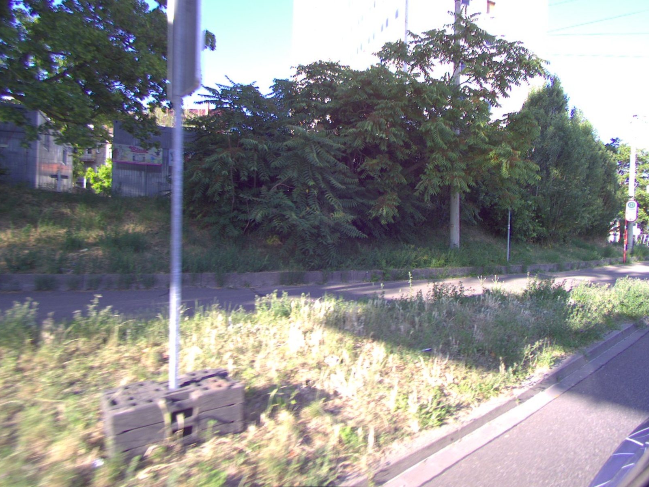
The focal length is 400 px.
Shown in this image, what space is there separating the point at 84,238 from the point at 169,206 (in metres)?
2.87

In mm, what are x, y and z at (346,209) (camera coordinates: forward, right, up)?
(11040, 599, 908)

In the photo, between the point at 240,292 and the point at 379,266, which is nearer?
the point at 240,292

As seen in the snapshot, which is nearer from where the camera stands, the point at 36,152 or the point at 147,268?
the point at 147,268

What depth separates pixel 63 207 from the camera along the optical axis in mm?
10862

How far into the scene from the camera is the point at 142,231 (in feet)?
32.6

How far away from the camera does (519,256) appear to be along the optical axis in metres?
15.6

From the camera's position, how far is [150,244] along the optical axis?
10.2 meters

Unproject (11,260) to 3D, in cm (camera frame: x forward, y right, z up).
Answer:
(760, -602, -31)

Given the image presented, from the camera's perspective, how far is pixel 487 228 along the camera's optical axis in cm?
1992

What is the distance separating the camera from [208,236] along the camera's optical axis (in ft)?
38.2

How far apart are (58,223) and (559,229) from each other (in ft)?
70.2

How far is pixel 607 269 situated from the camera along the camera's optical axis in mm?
17637

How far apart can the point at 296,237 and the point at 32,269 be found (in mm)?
5744

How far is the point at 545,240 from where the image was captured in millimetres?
21040

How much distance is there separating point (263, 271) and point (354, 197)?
3.60 m

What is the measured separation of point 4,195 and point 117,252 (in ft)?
16.0

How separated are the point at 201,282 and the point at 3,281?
11.8 feet

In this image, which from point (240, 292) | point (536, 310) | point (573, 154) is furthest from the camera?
point (573, 154)

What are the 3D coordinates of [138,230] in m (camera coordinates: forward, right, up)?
(10.27, -4.80, 0.32)

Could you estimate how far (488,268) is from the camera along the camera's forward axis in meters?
13.6

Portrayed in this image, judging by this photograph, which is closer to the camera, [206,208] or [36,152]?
[206,208]

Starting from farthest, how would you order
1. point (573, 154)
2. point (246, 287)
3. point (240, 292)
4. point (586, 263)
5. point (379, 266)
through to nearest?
point (573, 154) > point (586, 263) > point (379, 266) > point (246, 287) > point (240, 292)
